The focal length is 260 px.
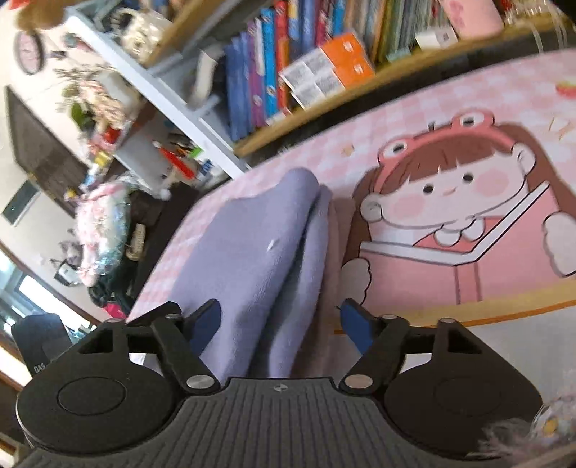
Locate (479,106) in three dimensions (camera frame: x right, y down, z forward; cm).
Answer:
(21.9, -14.5, 20.4)

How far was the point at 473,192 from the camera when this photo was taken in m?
0.16

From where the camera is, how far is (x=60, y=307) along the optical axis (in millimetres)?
1890

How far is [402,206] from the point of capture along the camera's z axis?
0.21 meters

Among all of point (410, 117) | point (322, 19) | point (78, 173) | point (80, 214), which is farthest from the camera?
point (78, 173)

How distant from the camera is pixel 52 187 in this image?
5.688ft

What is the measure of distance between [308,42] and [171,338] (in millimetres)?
492

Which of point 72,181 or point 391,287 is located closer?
point 391,287

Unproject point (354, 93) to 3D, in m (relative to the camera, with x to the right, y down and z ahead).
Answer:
(0.121, -0.233, 0.370)

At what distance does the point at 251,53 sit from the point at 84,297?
263.4cm

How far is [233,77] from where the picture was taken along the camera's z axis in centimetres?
48.1

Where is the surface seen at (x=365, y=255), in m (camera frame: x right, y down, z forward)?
(0.069, 0.012, 0.206)

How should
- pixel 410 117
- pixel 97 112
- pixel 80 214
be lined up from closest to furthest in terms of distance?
1. pixel 410 117
2. pixel 97 112
3. pixel 80 214

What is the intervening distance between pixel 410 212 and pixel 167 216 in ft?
2.02

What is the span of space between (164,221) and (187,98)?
0.32m

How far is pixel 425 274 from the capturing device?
158 millimetres

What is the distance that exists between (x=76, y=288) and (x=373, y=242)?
2766mm

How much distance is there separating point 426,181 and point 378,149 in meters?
0.10

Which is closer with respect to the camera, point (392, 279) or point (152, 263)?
point (392, 279)

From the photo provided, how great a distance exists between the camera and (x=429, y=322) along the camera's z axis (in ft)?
0.45

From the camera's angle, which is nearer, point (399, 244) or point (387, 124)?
point (399, 244)

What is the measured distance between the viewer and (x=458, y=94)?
0.24 metres

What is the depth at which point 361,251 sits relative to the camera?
212mm
